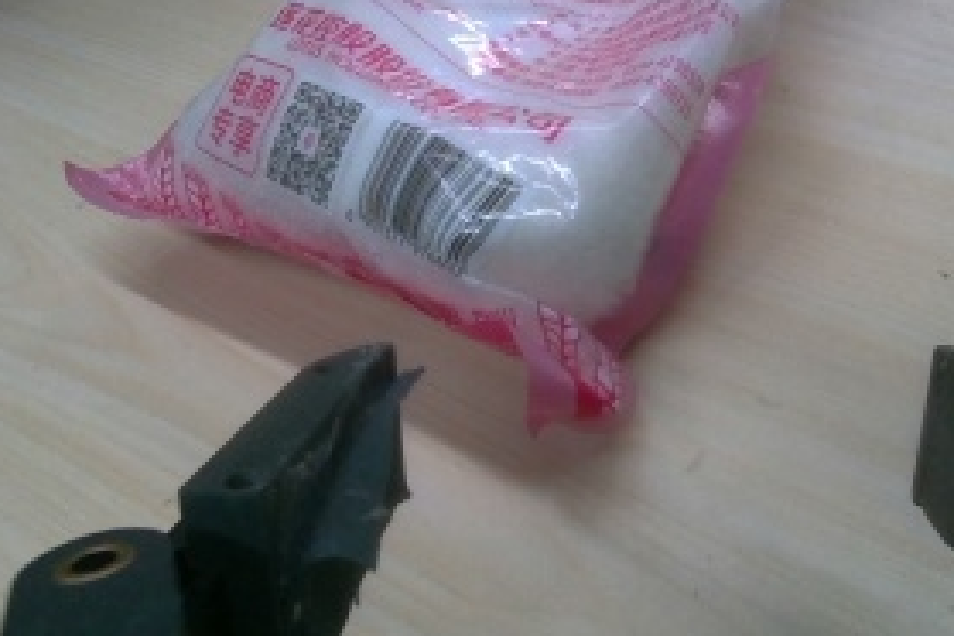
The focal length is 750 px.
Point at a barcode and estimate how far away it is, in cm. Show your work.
Pixel: (439, 196)
Endpoints: (407, 244), (461, 149)
Span in pixels = √((461 - 407)² + (244 - 149)²) = 109 px
Real span ≈ 2.0 cm
Depth = focal length × real span / span in pixels = 750 × 2.0 / 109 = 13.8 cm
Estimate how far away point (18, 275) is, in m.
0.201
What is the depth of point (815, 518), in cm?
13.9
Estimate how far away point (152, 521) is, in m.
0.154
